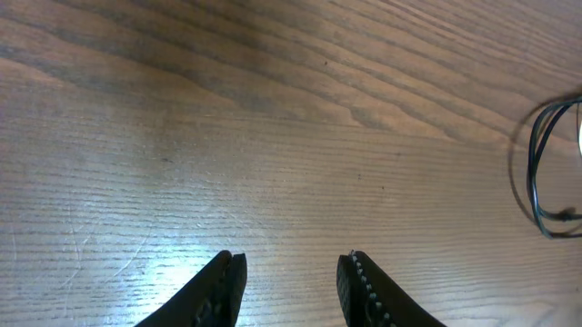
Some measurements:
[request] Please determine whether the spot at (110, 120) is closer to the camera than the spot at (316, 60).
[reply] Yep
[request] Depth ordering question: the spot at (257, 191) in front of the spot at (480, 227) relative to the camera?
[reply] Yep
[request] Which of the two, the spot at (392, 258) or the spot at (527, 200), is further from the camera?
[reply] The spot at (527, 200), it's more distant.
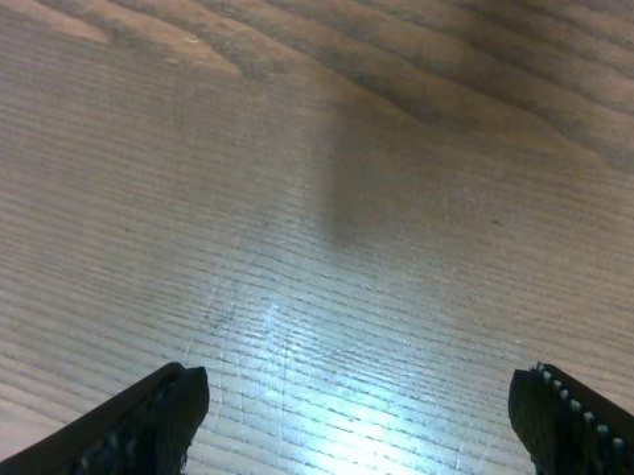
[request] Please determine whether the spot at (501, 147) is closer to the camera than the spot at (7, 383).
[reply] Yep
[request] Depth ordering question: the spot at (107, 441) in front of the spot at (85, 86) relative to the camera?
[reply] Yep
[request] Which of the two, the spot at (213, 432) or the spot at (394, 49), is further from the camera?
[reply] The spot at (213, 432), it's more distant.
